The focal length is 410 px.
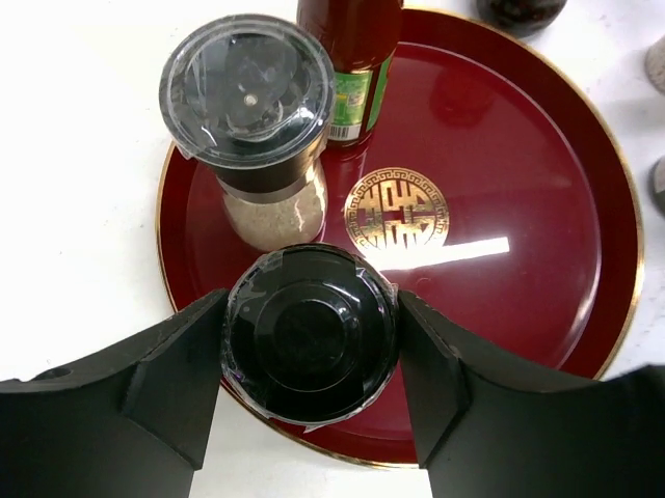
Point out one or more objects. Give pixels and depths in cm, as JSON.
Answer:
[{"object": "red sauce bottle", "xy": [353, 62], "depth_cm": 19.6}, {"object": "round red tray", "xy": [541, 208], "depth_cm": 27.6}]

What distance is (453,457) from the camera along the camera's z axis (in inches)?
3.23

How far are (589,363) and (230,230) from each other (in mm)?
236

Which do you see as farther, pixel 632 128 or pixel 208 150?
pixel 632 128

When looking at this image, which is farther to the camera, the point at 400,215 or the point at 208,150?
the point at 400,215

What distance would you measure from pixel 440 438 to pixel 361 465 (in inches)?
5.63

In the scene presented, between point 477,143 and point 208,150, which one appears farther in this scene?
point 477,143

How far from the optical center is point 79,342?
0.819 ft

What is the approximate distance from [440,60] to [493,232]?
0.452 feet

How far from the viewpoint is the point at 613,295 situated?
251 mm

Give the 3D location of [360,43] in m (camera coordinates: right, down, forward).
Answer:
(0.016, -0.098, 0.186)

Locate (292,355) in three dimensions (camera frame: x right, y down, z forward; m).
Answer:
(-0.010, 0.030, 0.121)

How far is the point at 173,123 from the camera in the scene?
5.53 inches

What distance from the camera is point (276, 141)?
0.451 ft

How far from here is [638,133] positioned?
0.30 metres

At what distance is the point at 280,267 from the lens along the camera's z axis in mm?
129

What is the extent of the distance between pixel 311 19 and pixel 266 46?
0.06 m

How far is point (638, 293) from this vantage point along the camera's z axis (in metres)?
0.24
